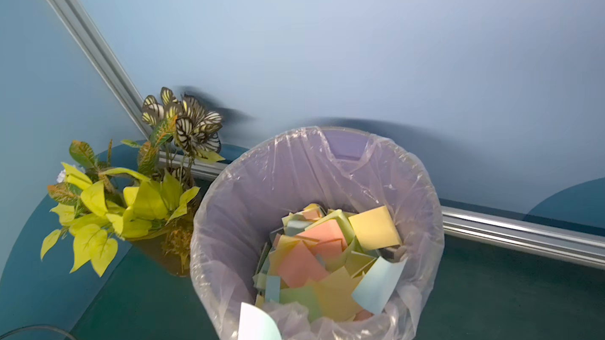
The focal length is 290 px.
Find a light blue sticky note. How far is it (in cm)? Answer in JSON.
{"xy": [378, 283], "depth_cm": 28.1}
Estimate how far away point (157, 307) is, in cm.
59.6
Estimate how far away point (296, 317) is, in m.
0.24
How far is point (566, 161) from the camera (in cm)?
37.0
